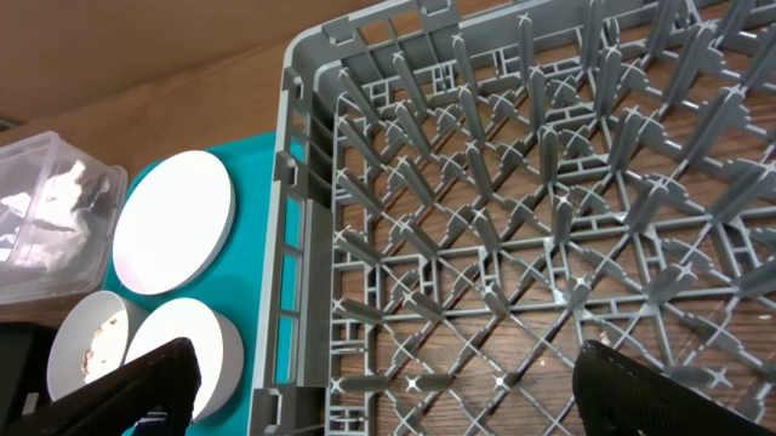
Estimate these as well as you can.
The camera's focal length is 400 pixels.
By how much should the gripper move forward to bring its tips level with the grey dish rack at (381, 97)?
14.8 inches

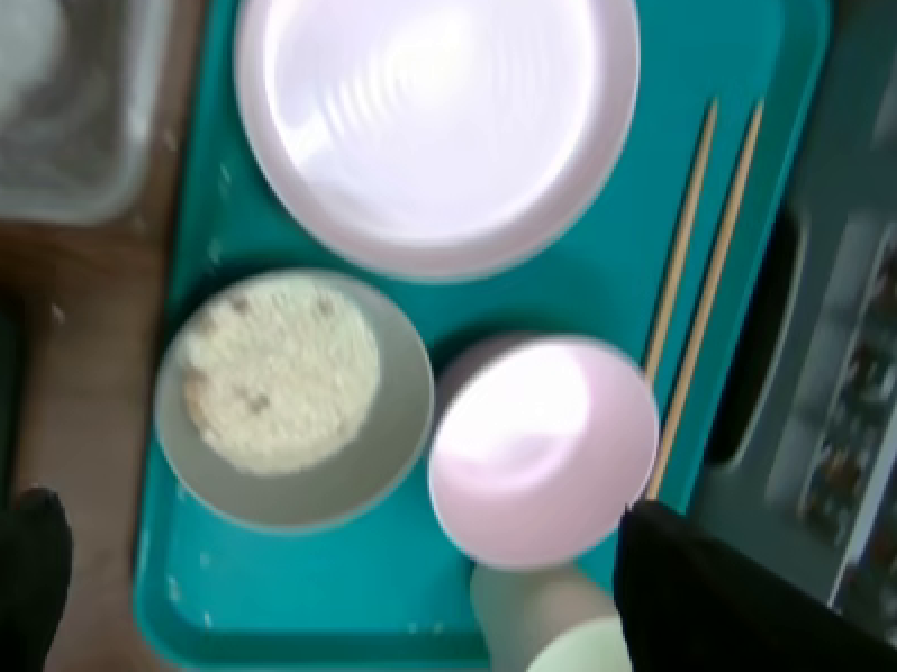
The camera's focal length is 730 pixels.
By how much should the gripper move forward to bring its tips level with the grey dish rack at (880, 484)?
7.2 inches

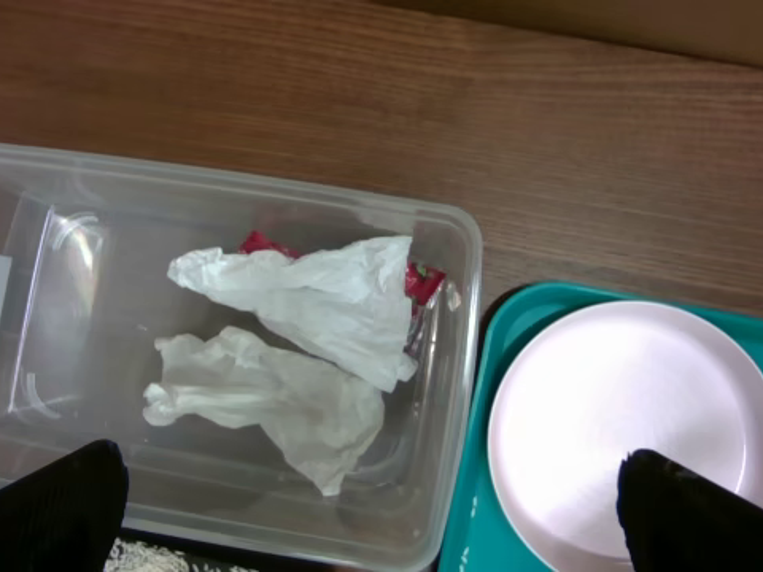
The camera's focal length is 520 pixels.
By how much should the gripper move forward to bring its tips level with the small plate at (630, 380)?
8.3 inches

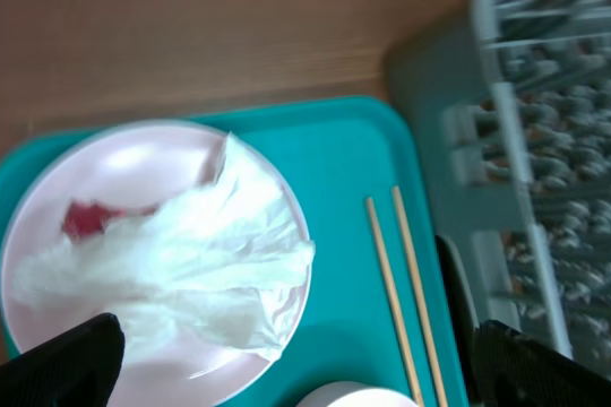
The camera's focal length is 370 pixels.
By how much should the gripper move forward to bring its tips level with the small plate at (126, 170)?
5.9 inches

